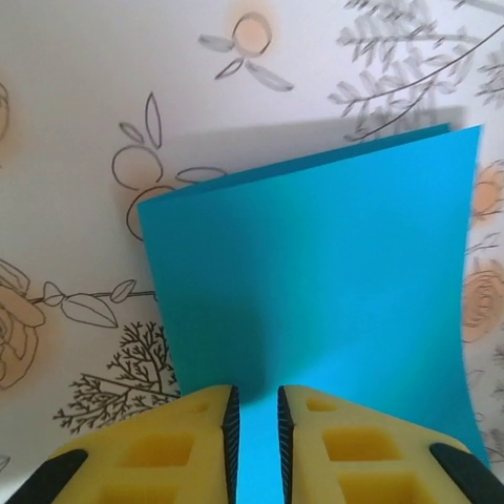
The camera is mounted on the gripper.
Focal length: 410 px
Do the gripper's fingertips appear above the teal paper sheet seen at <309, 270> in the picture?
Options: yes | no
no
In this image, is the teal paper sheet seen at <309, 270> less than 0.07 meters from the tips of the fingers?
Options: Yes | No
Yes
